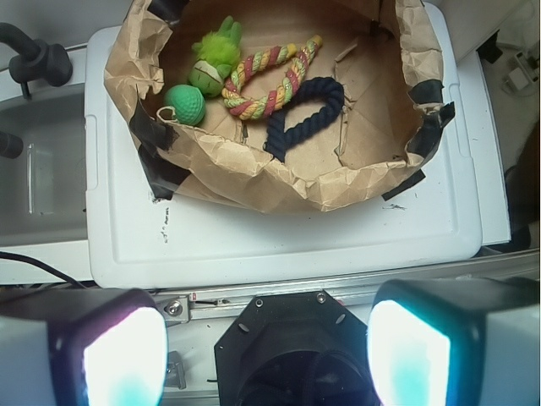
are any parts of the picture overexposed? yes, the two glowing areas near the bottom are blown out to white and cyan.
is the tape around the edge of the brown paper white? no, the tape is black
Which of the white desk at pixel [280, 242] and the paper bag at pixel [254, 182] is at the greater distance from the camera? the white desk
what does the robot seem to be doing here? picking up or sorting small toys
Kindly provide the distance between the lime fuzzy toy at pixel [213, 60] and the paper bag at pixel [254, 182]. 0.151 m
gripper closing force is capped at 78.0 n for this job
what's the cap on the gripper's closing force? the closing force is capped at 78.0 n.
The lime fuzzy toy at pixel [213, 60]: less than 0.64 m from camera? yep
